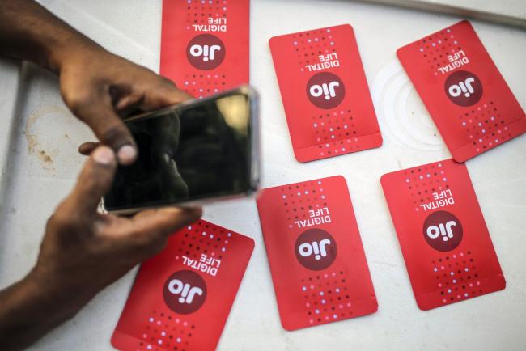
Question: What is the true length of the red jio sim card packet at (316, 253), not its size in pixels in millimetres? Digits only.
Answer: 118

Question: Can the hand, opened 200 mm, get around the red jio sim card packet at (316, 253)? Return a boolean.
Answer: True

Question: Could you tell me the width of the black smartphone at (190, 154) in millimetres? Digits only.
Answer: 74

